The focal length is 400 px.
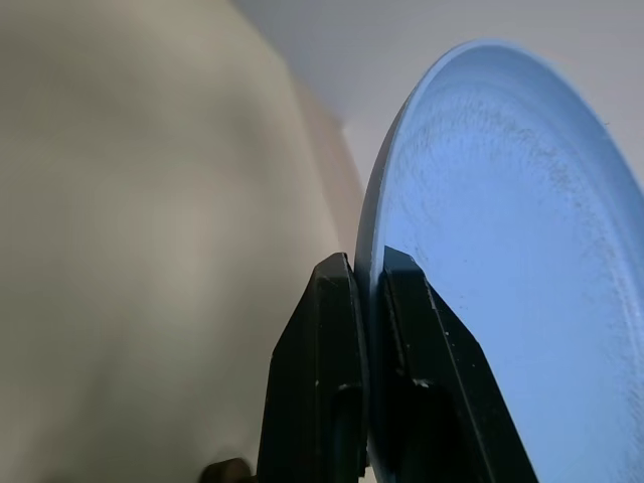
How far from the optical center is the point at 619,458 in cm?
15.6

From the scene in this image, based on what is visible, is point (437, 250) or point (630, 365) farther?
point (630, 365)

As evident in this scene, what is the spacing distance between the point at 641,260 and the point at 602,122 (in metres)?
0.070

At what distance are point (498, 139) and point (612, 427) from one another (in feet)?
0.417

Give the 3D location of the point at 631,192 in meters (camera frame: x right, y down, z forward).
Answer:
(0.149, -0.023, 0.185)

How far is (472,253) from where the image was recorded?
5.50 inches

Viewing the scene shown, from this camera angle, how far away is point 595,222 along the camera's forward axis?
192 millimetres

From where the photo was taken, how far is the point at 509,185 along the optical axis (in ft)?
0.530

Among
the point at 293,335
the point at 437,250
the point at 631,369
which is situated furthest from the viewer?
the point at 631,369

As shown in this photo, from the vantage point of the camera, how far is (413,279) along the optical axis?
75 millimetres

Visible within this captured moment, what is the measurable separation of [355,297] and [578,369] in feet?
0.464

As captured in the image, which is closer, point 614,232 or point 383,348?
point 383,348

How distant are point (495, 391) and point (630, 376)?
168 mm

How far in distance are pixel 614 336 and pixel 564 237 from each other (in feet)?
0.170

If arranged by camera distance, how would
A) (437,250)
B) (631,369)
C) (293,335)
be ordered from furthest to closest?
(631,369), (437,250), (293,335)

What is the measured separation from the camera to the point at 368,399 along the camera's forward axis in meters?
0.067

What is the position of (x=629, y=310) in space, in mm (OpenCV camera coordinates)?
(150, 33, 188)

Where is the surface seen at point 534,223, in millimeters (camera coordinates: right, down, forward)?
(93, -7, 168)

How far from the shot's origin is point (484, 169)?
15.2cm

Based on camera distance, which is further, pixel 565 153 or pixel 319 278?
pixel 565 153

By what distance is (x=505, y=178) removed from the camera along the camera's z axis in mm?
160

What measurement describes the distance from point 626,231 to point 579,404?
0.090m

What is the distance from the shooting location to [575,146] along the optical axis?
0.606ft
